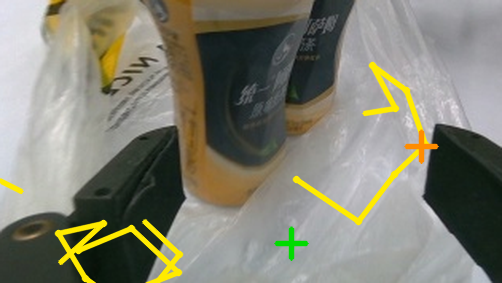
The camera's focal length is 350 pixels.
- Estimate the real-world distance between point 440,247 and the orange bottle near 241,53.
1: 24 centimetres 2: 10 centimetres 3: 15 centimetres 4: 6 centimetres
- 3: 15 centimetres
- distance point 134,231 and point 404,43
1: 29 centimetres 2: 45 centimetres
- 1: 29 centimetres
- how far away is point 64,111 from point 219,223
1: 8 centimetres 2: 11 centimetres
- 2: 11 centimetres
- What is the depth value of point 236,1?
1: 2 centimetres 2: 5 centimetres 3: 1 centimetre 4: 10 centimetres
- 4: 10 centimetres
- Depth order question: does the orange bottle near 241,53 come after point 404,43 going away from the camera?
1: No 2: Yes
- 1: No
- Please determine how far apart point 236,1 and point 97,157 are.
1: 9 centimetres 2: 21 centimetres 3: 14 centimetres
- 3: 14 centimetres
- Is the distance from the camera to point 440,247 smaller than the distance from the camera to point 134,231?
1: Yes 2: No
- 2: No
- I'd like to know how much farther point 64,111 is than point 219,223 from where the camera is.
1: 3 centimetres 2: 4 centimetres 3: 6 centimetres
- 1: 3 centimetres
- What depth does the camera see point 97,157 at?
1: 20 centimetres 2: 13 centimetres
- 1: 20 centimetres
